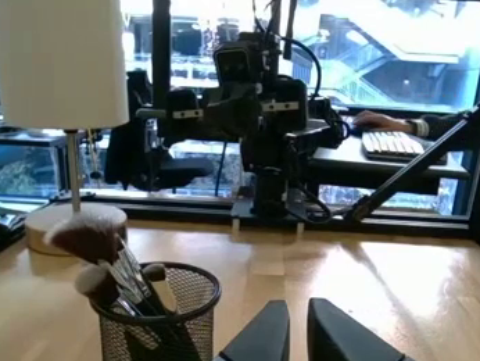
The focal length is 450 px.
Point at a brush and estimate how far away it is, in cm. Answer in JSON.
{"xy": [82, 236], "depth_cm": 26.9}
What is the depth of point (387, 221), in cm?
77.9
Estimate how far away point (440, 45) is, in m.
3.297
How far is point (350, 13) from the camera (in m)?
3.247
